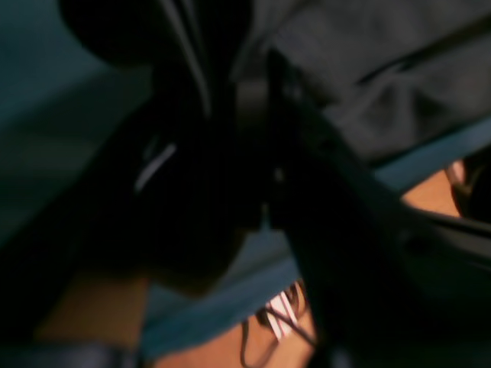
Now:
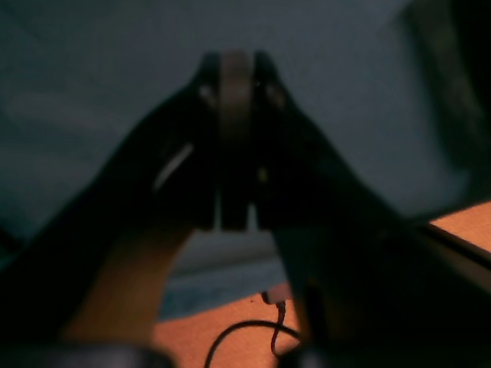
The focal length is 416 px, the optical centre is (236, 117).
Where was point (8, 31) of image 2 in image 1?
[8, 73]
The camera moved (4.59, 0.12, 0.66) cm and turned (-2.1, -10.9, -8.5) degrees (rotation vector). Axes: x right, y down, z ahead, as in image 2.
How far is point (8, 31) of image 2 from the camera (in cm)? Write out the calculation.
In image 1: (8, 73)
Lens distortion: small
Corrected for the turn = (8, 73) rotated by (2.1, 10.9, 8.5) degrees = (110, 36)
Parallax in x = 110 - 8 = 102 px
Pixels from centre = 110 - 236 = -126 px
Depth = (focal length * move right - pixels from centre * move ahead) / parallax = (416 * 4.59 - (-126) * 0.66) / 102 = (1909.44 - (-83.16)) / 102 = 1992.6 / 102 = 19.5 cm
